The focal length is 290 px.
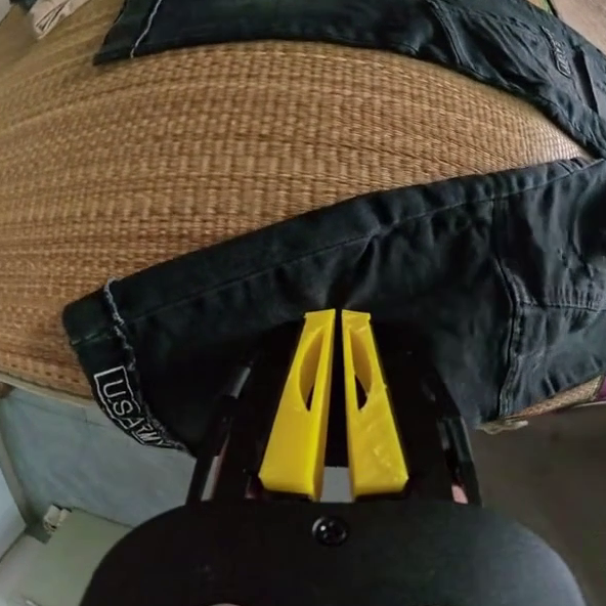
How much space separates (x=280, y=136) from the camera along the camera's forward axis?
0.274 meters

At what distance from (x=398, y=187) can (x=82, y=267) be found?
0.356m

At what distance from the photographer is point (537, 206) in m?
0.270

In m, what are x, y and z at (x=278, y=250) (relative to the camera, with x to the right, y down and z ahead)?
(-0.022, -0.048, 0.264)

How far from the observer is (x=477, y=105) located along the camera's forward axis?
0.919 ft

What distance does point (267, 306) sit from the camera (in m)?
0.267

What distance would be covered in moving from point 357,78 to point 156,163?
24.6 cm

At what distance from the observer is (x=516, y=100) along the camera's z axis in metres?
0.282

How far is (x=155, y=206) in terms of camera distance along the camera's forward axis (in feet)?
0.897

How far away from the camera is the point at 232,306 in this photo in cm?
26.4

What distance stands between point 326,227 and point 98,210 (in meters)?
0.253

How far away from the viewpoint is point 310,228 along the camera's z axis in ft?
0.871

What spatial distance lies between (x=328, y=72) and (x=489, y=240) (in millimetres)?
268

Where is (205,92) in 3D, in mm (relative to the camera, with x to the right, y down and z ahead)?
(-117, -236, 269)

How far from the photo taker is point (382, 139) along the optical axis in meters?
0.277

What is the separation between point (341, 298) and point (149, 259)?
0.199 m

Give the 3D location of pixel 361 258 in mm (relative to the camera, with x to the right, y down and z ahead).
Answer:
(55, -42, 267)

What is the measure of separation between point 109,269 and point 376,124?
0.328 m
